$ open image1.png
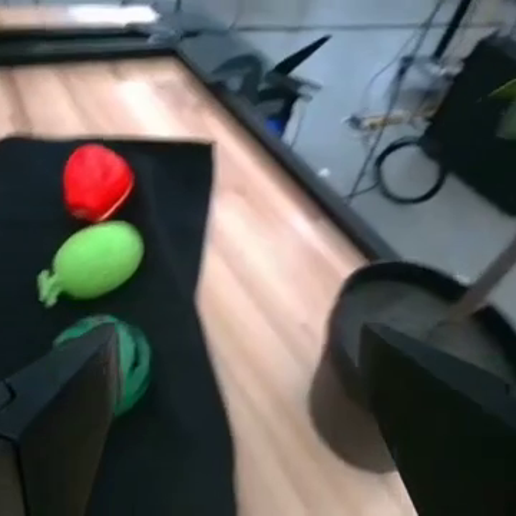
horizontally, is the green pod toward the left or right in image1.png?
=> left
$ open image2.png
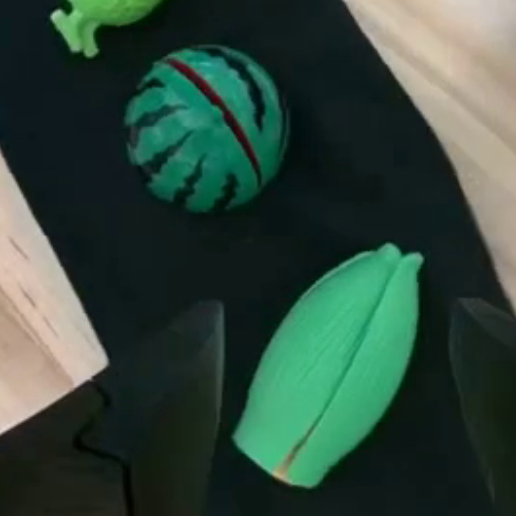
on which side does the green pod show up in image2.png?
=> right
